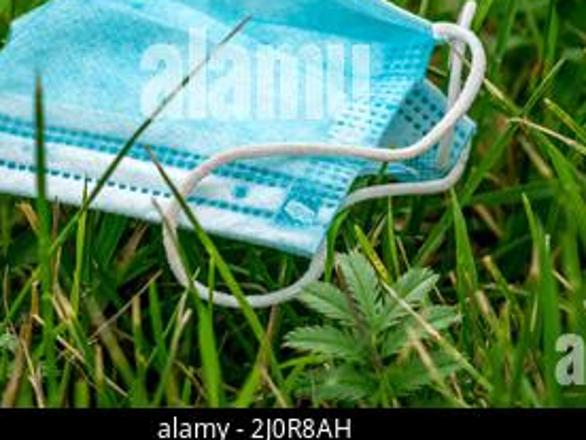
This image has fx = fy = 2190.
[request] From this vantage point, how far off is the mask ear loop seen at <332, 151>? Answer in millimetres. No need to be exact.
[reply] 631 mm
